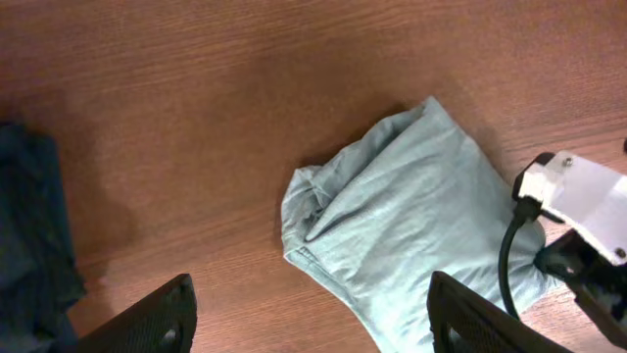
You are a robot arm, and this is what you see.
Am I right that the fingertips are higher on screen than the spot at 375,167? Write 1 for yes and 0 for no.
0.
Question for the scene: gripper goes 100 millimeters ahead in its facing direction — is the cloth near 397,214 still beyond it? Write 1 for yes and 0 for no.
1
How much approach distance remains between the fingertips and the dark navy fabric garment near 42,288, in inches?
4 inches.
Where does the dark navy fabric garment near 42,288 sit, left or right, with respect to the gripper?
Left.
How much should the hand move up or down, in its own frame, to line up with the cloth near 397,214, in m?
0.08 meters down.
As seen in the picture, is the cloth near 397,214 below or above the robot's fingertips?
Above.
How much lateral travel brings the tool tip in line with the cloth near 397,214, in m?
0.07 meters right.
